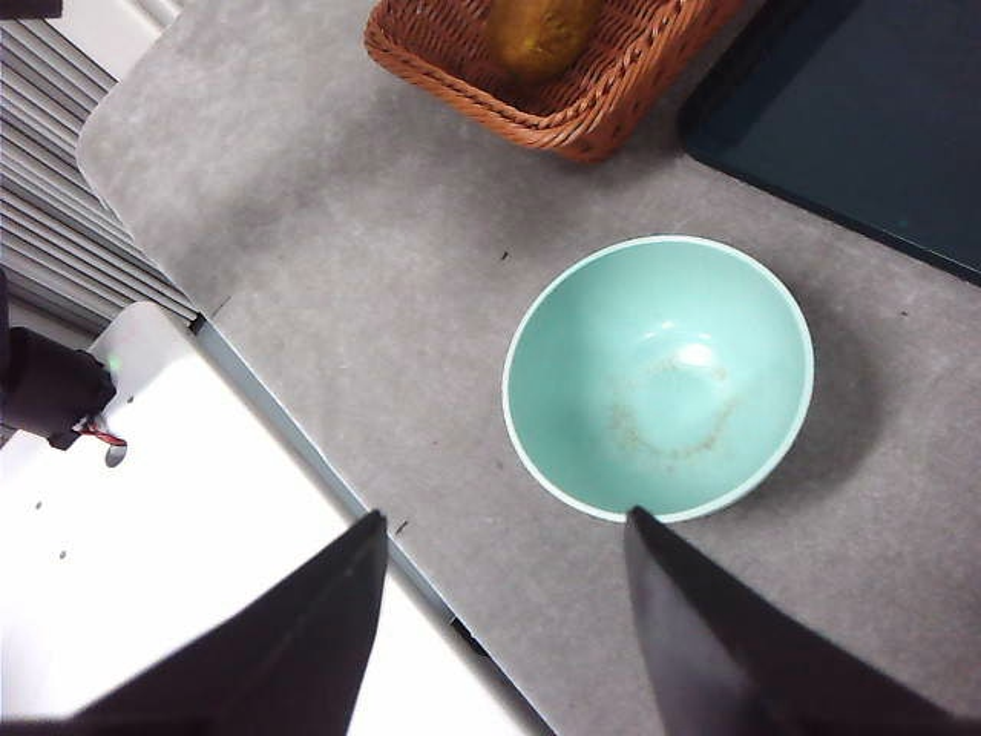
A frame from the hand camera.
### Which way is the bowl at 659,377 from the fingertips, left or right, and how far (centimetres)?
7 centimetres to the right

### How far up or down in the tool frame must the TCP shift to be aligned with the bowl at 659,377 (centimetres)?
5 centimetres down

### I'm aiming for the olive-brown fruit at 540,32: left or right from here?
right

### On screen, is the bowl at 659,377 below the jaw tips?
no

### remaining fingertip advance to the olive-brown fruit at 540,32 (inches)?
12 inches

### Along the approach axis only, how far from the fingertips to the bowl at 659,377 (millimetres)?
194 millimetres

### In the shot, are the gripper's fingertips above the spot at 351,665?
yes

